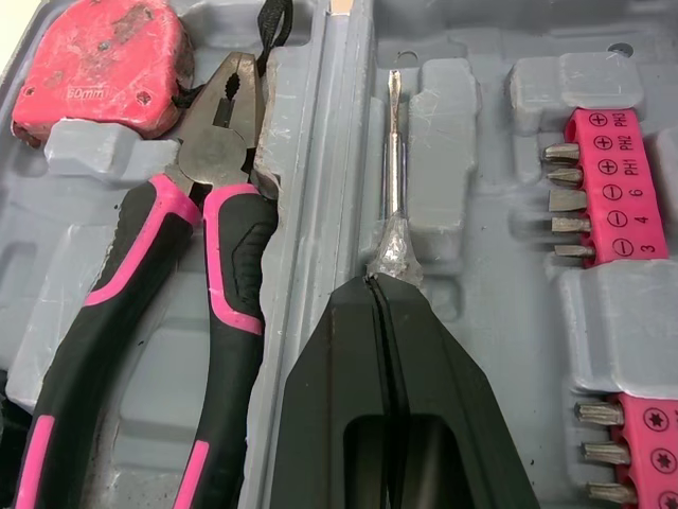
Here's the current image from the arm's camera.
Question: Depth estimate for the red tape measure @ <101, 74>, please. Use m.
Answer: 0.143 metres

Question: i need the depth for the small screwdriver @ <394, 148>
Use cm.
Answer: 12.0 centimetres

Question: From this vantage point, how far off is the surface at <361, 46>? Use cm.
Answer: 13.2 centimetres

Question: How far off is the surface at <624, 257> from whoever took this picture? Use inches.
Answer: 3.8 inches

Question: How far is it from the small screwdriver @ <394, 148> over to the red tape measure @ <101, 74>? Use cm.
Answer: 10.5 centimetres

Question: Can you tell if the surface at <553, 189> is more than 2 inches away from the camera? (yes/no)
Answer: Yes

